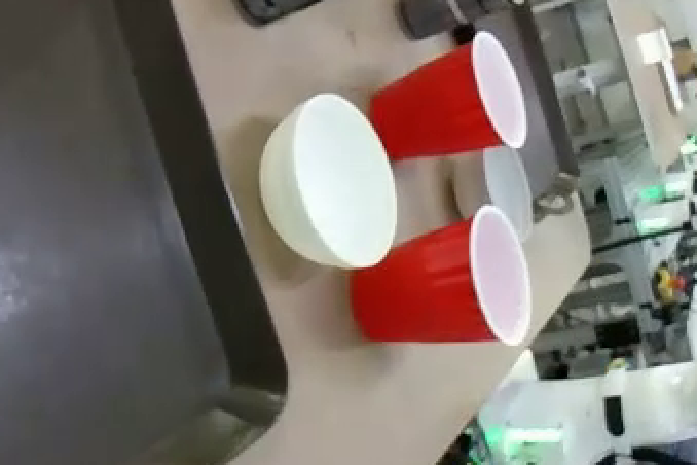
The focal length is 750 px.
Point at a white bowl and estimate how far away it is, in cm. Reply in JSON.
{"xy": [325, 173], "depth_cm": 46.6}
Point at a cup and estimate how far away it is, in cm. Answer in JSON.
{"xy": [455, 282], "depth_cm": 47.8}
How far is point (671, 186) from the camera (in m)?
2.707
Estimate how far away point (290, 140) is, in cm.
42.7
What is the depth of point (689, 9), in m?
3.947
